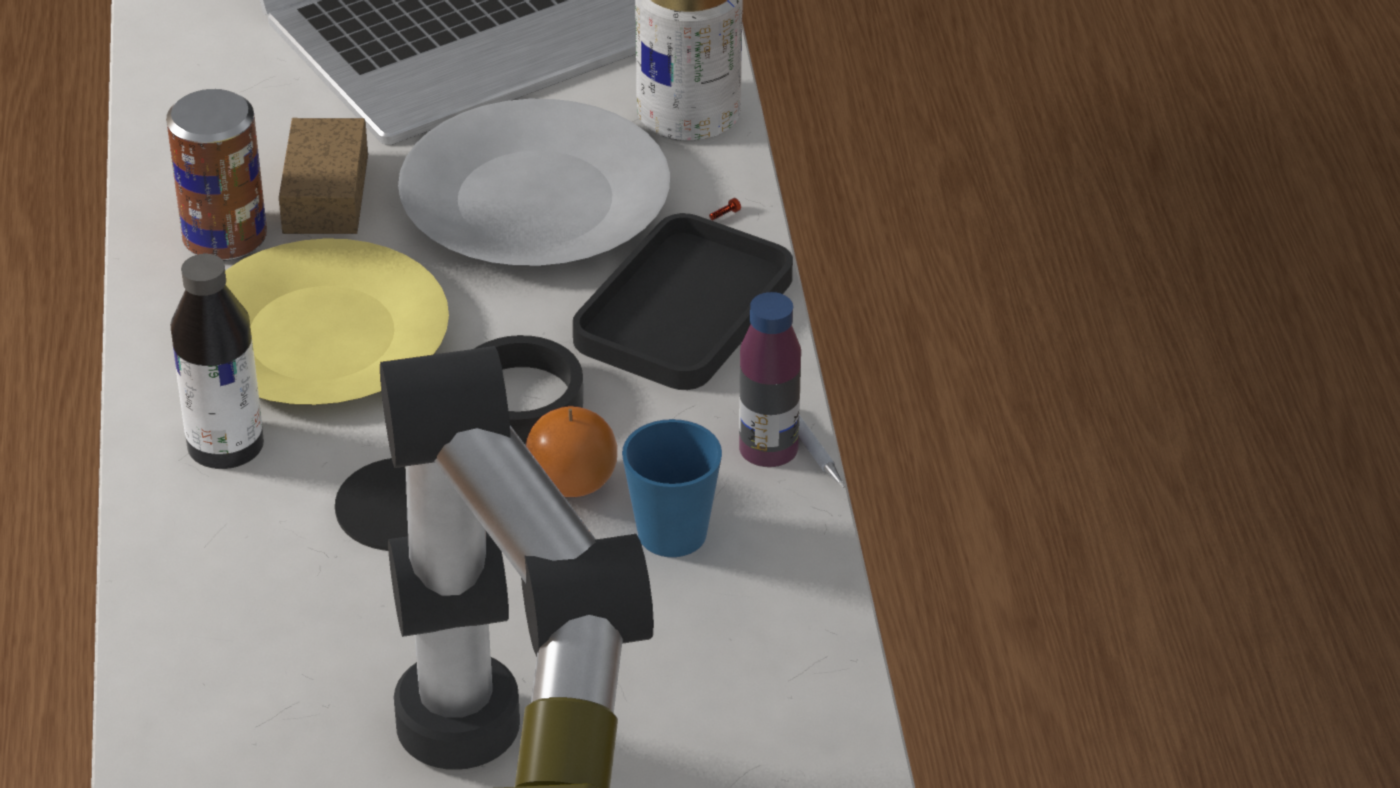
(1) Can you tell how far the can at (217,173) is from the camera?
Solution: It's roughly 2.45 m from the lens.
(2) Distance, the can at (217,173) to the bottle at (215,368)?
Solution: They're about 0.23 m apart.
(3) Which is further into the scene, the pen at (818,451) or the spot at (443,5)?
Solution: That would be the spot at (443,5).
(4) Report the depth value at the spot at (95,399).
Solution: That's 3.52 m.
(5) In this picture, how far from the camera is the plate at (534,182)?
Solution: I'd estimate 2.57 m.
(6) Depth reading at the bottle at (215,368)?
Solution: Looks like 2.27 m.
(7) Along the viewing direction, how far away is the spot at (702,382)?
Solution: 2.40 m or so.
